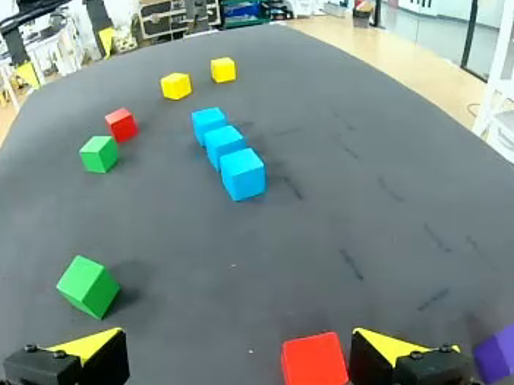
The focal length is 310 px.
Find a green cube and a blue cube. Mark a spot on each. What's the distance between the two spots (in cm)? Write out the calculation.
Green cube: pixel (85, 283), depth ≈ 18.6 cm
Blue cube: pixel (242, 169), depth ≈ 25.1 cm
Gap in the image plane ≈ 13.5 cm
Depth gap = 25.1 − 18.6 = 6.5 cm
Straight-line distance = √(gap in the image plane² + depth gap²) = √(13.5² + 6.5²) = 15.0 cm
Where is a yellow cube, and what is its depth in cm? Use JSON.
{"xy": [176, 85], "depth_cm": 40.0}
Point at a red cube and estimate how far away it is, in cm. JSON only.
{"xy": [314, 360], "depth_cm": 14.7}
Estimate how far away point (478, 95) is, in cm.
203.6
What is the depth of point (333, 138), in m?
0.33
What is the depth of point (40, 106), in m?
0.49
